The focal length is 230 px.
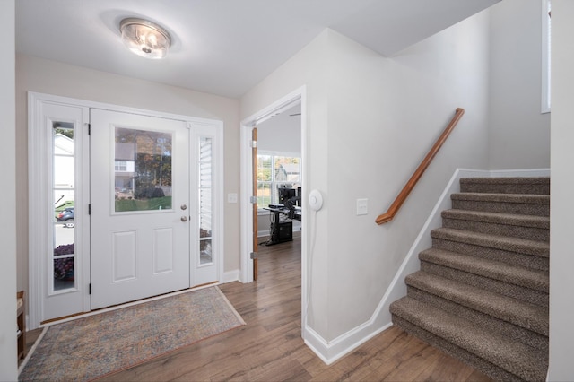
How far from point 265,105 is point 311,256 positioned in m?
1.67

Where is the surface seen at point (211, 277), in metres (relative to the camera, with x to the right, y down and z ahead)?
(-0.99, 1.13, 3.02)

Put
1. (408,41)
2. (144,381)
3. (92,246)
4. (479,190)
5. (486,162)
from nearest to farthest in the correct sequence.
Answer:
(144,381)
(408,41)
(92,246)
(479,190)
(486,162)

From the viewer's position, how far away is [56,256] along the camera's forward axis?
221 cm

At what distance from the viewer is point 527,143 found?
3213 millimetres

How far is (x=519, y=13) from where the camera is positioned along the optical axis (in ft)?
10.7

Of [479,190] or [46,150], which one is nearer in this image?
[46,150]

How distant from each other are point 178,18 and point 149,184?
1.73 metres

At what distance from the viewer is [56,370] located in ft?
5.37

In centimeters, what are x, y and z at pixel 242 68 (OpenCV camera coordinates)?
(-45, -125, 234)

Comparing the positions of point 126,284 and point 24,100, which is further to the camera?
point 126,284

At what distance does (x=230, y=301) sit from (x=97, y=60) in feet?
9.01

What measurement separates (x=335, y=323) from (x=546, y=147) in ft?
12.2

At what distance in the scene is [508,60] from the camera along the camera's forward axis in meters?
3.35

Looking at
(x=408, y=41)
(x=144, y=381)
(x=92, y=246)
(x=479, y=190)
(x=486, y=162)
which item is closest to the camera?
(x=144, y=381)

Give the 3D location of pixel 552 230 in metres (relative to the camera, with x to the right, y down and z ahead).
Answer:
(1.33, 0.20, 1.15)

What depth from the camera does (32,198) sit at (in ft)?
6.76

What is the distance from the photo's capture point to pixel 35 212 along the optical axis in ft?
6.79

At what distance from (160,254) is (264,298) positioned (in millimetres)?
1318

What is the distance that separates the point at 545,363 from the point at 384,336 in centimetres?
96

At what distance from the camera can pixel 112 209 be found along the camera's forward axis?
95.9 inches

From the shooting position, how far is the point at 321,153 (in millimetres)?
1760

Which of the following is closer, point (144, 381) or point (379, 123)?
point (144, 381)
